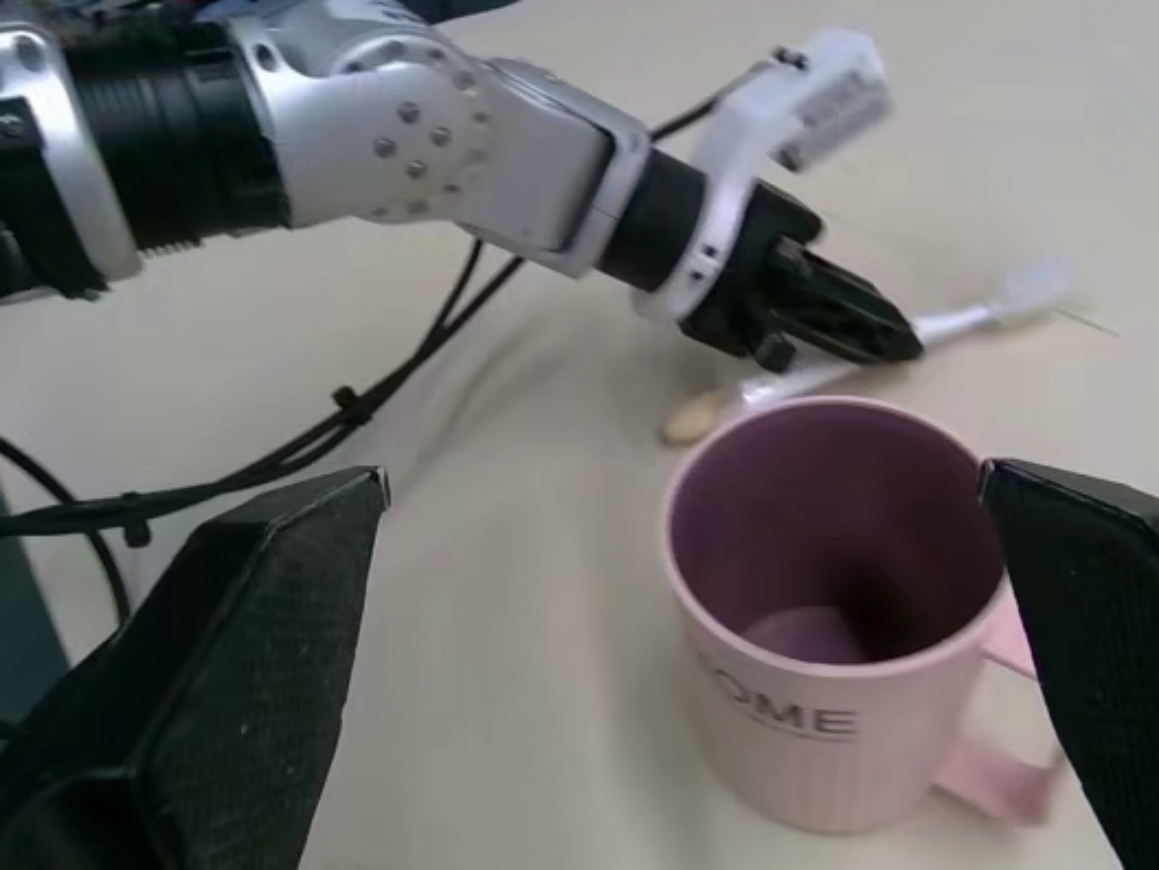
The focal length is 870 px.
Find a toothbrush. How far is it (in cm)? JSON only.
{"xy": [1030, 288], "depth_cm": 40.2}
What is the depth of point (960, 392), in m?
0.367
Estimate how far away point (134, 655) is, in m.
0.061
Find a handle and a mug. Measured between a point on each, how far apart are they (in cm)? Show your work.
Handle: pixel (1010, 787), depth: about 24.6 cm
Mug: pixel (817, 699), depth: about 18.5 cm
Difference across the image: about 8.1 cm
Depth difference = 24.6 - 18.5 = 6.1 cm
Distance = sqrt(difference across the image^2 + depth difference^2) = sqrt(8.1^2 + 6.1^2) = 10.1 cm
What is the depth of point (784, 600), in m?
0.285
